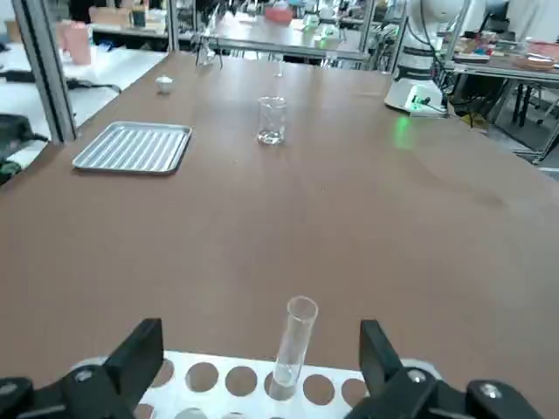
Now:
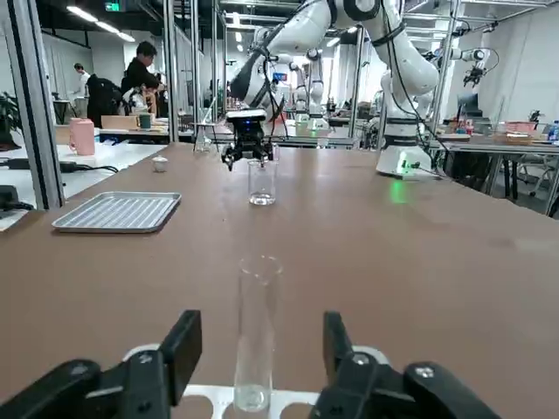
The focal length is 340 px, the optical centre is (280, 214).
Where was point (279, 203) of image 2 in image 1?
[287, 142]
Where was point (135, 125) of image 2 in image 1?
[128, 21]
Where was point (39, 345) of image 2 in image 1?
[93, 291]
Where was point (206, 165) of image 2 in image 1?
[211, 85]
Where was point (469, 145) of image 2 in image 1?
[485, 68]
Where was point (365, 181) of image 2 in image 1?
[373, 115]
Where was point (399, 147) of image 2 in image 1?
[411, 81]
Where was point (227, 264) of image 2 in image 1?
[241, 215]
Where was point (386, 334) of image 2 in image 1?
[377, 292]
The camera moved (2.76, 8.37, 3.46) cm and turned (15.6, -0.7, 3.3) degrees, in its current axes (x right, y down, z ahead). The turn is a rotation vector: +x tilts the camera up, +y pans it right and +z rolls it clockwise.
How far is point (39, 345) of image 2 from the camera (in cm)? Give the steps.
Match in image 1: (93, 291)
Lens distortion: small
Corrected for the turn = (93, 291) rotated by (-15.6, 0.7, -3.3) degrees = (86, 409)
Disparity in y = 409 - 345 = 64 px
Pixels from centre = 409 - 214 = 195 px
Depth = (focal length * move down - pixels from centre * move ahead) / disparity = (340 * 8.37 - 195 * 3.46) / 64 = (2845.8 - 674.7) / 64 = 2171.1 / 64 = 33.9 cm
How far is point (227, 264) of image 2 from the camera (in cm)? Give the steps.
Match in image 1: (241, 215)
Lens distortion: small
Corrected for the turn = (241, 215) rotated by (-15.6, 0.7, -3.3) degrees = (247, 312)
Disparity in y = 312 - 264 = 48 px
Pixels from centre = 312 - 214 = 98 px
Depth = (focal length * move down - pixels from centre * move ahead) / disparity = (340 * 8.37 - 98 * 3.46) / 48 = (2845.8 - 339.08) / 48 = 2506.72 / 48 = 52.2 cm
